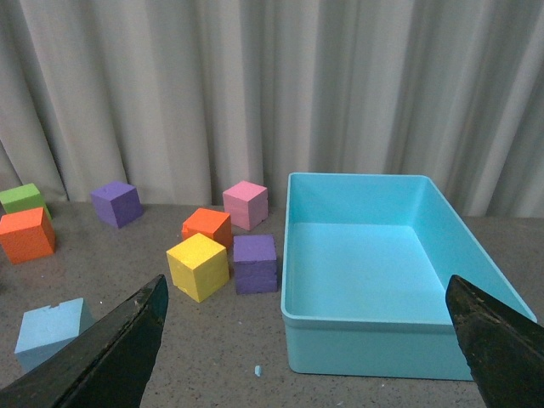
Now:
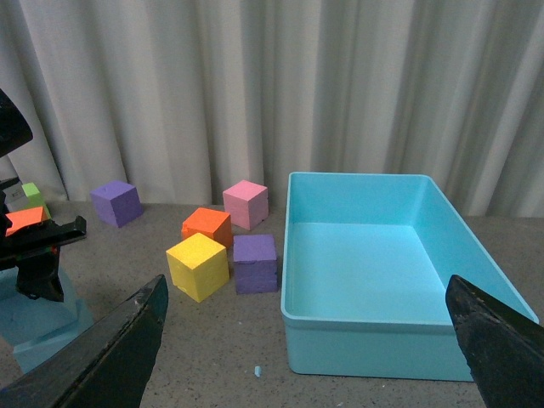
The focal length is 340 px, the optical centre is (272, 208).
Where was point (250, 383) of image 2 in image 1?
[250, 383]
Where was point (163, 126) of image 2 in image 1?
[163, 126]
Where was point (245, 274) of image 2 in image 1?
[245, 275]
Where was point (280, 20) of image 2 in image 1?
[279, 22]
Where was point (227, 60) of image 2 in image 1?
[227, 61]
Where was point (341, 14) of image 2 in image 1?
[340, 15]
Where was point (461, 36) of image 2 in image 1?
[459, 38]
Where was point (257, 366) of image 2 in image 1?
[257, 366]
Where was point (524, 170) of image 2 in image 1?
[523, 170]
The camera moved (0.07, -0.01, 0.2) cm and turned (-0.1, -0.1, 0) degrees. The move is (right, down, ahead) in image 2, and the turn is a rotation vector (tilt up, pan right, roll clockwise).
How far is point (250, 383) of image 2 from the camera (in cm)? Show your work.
In image 1: (250, 383)
Lens distortion: small
With the camera's turn undone = (250, 383) rotated by (0.1, 0.1, 0) degrees = (251, 382)
Shift in x = 251 − 250 = 1 px, too small to triangulate
Depth by eye ≈ 36.0 cm
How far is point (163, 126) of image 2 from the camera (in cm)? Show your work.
In image 1: (163, 126)
Lens distortion: small
With the camera's turn undone = (163, 126) rotated by (0.1, 0.1, 0) degrees = (164, 125)
Shift in x = 164 − 163 = 1 px, too small to triangulate
Depth by eye ≈ 62.7 cm
